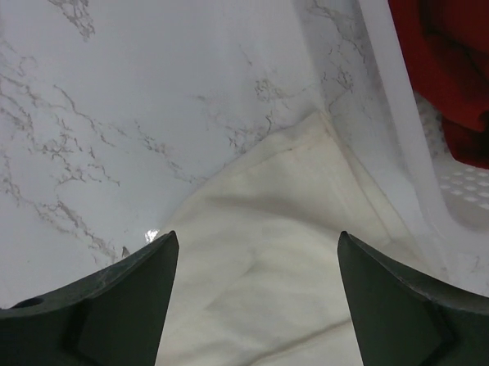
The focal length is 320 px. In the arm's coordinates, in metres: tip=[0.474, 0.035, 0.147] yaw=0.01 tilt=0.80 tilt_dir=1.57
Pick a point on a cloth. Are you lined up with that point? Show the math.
Cloth: at (257, 319)
Spot straight below the gripper: (256, 211)
Error right in the image ≈ 0.000 m
Error up in the image ≈ -0.098 m
Image right, in the arm's axes = (cos(yaw), sin(yaw)) = (cos(0.01), sin(0.01)) = (1.000, 0.010)
Image up, in the arm's axes = (-sin(yaw), cos(yaw)) = (-0.010, 1.000)
Move = error right · image right + error up · image up = 0.000 · (1.000, 0.010) + (-0.098) · (-0.010, 1.000) = (0.001, -0.098) m
Target = tip + move = (0.474, 0.035) + (0.001, -0.098) = (0.475, -0.063) m
Distance to move = √(0.001² + (-0.098)²) = 0.098 m
Lined up (within 0.02 m)? 0.098 ≥ 0.02, so no
